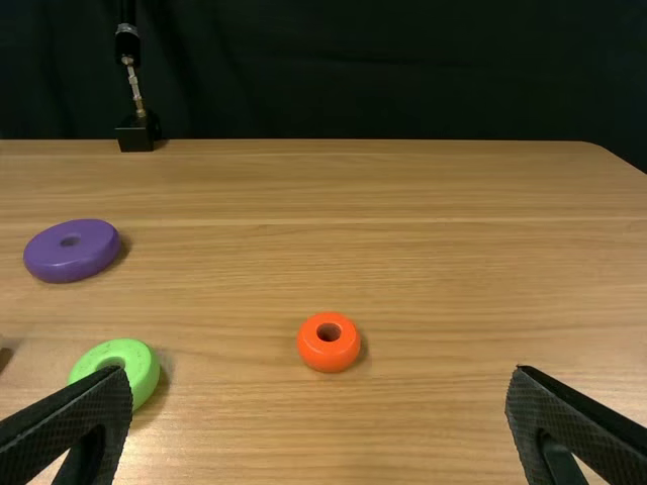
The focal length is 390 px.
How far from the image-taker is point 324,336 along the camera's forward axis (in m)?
0.276

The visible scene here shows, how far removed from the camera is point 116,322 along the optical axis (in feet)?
0.984

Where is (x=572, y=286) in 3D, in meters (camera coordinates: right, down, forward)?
(0.225, 0.037, 0.342)

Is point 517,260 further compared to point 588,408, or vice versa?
point 517,260

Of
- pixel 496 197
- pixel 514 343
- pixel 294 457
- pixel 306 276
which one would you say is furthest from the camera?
pixel 496 197

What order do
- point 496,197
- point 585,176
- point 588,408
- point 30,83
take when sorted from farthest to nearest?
point 30,83 > point 585,176 > point 496,197 > point 588,408

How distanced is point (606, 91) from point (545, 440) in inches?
30.49

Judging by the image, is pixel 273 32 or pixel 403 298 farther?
pixel 273 32

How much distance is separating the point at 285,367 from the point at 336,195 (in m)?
0.245

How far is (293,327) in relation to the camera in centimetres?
29.9

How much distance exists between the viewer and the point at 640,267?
365 mm

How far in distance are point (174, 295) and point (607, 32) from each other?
0.734 m

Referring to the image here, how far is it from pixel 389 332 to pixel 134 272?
8.94 inches

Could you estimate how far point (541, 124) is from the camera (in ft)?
2.241

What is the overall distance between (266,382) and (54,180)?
1.347ft

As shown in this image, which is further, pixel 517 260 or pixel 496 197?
pixel 496 197

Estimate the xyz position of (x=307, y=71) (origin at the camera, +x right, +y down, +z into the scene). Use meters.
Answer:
(-0.016, -0.290, 0.654)

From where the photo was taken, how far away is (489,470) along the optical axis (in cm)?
21.7

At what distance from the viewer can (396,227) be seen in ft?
1.349

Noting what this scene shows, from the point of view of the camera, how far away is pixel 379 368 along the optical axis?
0.270 meters

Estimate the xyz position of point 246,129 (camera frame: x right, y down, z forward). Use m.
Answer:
(-0.129, -0.209, 0.714)

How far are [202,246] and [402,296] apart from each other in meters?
0.195

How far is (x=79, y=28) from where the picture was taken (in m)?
0.622
